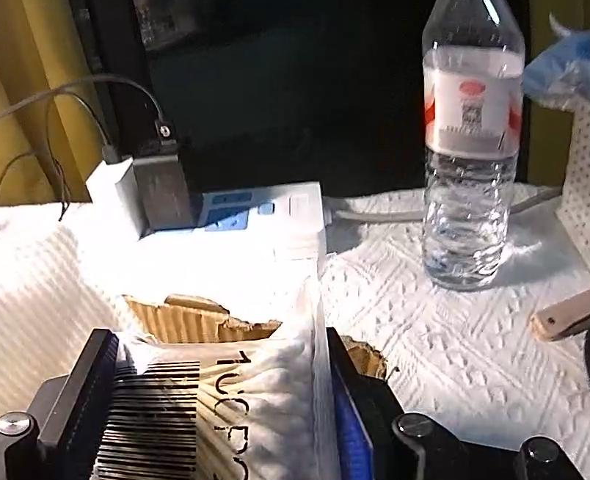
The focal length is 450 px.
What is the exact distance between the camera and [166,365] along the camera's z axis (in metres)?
0.110

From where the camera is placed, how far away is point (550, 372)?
241 millimetres

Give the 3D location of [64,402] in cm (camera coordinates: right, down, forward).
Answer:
(-4.7, 3.5, 8.2)

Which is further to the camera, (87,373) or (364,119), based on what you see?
(364,119)

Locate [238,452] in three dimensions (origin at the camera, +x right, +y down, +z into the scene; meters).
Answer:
(-0.011, 0.046, 0.090)

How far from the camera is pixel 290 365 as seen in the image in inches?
3.99

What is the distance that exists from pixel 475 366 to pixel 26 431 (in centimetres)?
25.0

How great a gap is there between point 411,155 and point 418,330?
0.607 meters

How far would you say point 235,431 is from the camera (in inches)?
3.64

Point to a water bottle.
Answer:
(469, 149)

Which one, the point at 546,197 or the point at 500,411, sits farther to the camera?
the point at 546,197

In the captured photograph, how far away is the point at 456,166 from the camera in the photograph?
0.837 ft

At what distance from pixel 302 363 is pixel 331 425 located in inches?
0.63

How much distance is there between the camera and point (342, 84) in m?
0.740

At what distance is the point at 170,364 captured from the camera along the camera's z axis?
4.35 inches

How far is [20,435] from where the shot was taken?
6.6 centimetres

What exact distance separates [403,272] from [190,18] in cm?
53.4

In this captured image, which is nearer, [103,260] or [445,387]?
[445,387]
